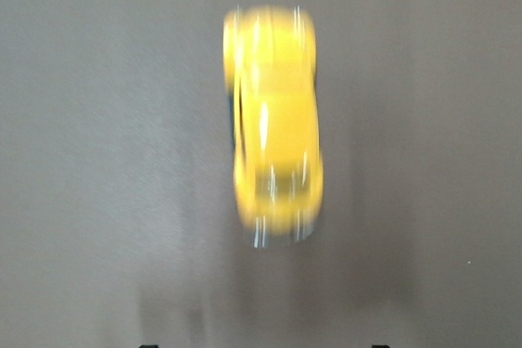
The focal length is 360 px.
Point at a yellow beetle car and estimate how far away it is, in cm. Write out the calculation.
Location: (270, 48)
Opposite edges: (233, 128), (317, 123)
Size in pixels = sqrt((317 - 233)**2 + (128 - 123)**2) = 84 px
Actual size ~ 3.6 cm
Depth = focal length * actual size / size in pixels = 360 * 3.6 / 84 = 15.4 cm
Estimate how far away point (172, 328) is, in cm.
19.9
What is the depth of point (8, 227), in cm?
18.6
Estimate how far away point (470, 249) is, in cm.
21.9
